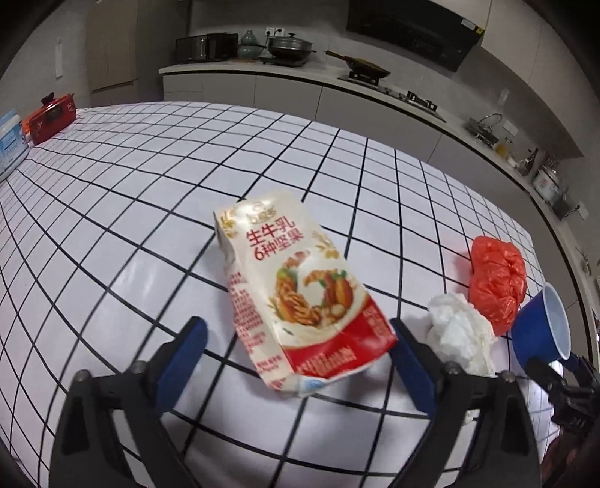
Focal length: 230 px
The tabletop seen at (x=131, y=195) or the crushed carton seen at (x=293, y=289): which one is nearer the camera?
The crushed carton
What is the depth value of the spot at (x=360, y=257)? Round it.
16 cm
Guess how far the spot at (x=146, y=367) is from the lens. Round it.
7 cm
